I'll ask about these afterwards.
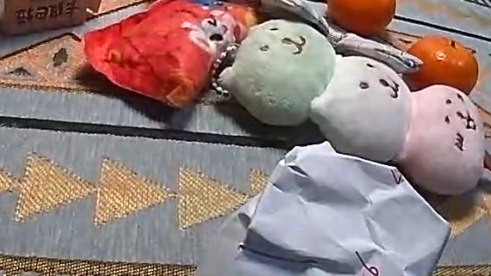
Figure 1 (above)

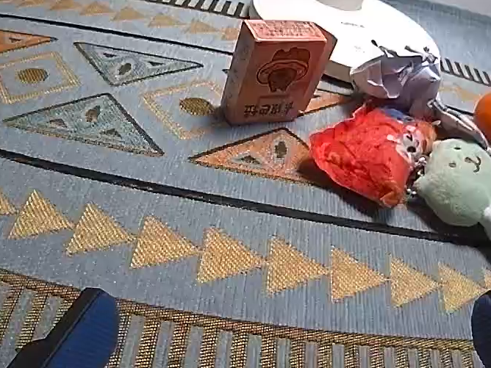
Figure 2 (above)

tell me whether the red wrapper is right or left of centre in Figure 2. right
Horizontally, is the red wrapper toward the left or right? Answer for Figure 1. left
